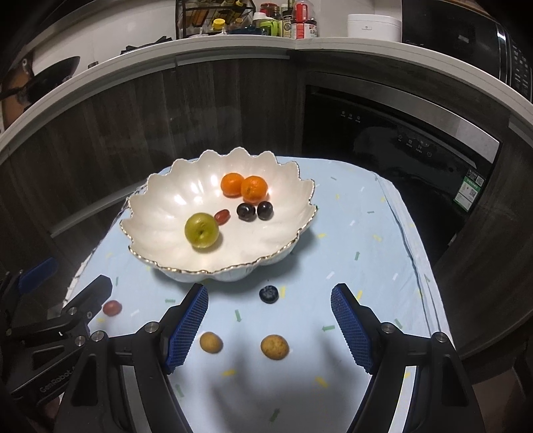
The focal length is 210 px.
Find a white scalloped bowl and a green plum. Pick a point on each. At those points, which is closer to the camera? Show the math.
White scalloped bowl: pixel (189, 188), depth ≈ 36.4 cm
Green plum: pixel (200, 227), depth ≈ 25.2 cm
Depths: 25.2 < 36.4
Answer: green plum
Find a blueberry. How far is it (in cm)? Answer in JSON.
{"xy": [269, 295], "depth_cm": 22.6}
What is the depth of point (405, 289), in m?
0.226
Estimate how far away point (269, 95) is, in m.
0.569
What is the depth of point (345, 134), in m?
0.527
